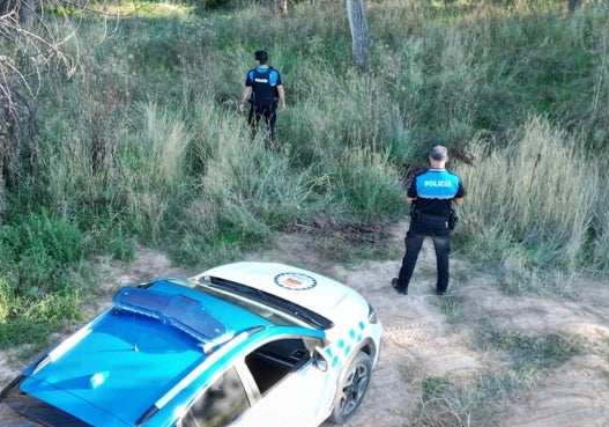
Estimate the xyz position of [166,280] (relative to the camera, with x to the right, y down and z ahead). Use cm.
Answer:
(-106, 51, 593)

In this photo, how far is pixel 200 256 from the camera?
29.1ft

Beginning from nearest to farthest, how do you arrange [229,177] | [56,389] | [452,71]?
[56,389] → [229,177] → [452,71]

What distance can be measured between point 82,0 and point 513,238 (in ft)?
19.1

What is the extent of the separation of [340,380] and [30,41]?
4957 millimetres

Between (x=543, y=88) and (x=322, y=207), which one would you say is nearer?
(x=322, y=207)

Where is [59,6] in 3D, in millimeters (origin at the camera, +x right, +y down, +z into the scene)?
(-2711, -2294, 8356)

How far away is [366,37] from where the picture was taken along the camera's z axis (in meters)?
15.7

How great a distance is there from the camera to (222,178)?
32.7 feet

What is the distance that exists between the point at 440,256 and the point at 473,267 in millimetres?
1072

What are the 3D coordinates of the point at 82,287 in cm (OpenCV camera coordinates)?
(-232, 77, 801)

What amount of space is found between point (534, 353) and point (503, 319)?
0.65 meters

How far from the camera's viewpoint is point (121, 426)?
424 centimetres

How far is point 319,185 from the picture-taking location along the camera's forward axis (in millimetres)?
10835

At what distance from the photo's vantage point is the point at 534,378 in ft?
23.0

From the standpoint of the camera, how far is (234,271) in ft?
22.0

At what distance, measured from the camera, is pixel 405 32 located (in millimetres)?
16728

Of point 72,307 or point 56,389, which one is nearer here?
point 56,389

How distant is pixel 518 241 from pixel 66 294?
538 centimetres

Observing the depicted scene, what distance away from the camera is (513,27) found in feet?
54.9

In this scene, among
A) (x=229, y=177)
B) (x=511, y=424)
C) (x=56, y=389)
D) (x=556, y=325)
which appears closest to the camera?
(x=56, y=389)

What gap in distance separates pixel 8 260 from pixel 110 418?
4425mm
